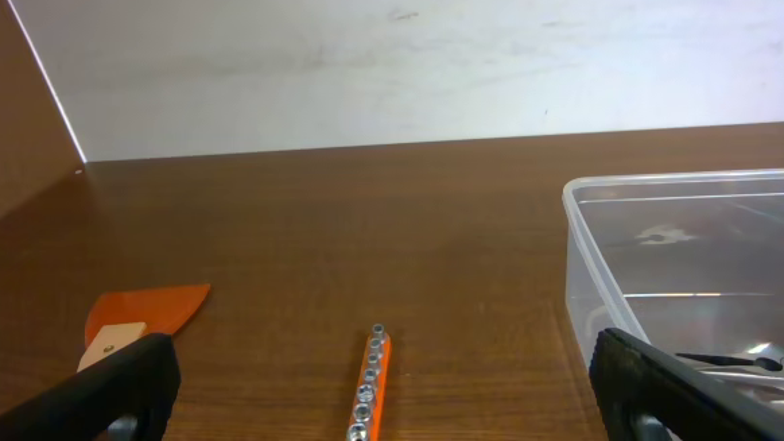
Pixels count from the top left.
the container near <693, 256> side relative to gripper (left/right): right
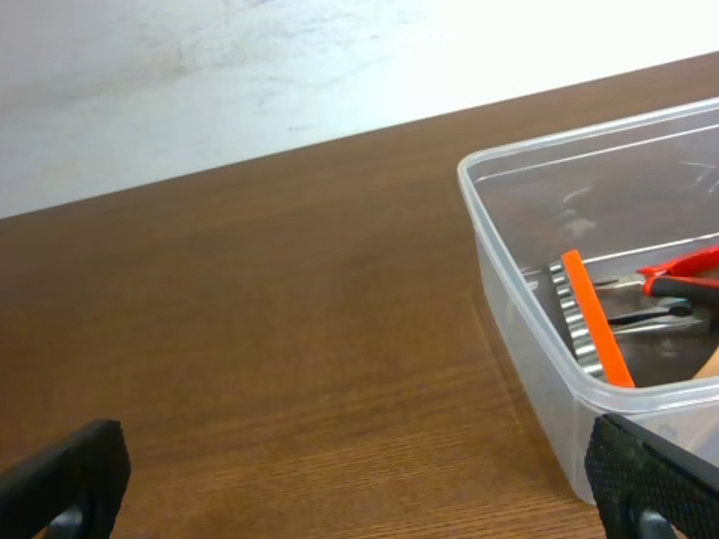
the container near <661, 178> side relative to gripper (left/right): right
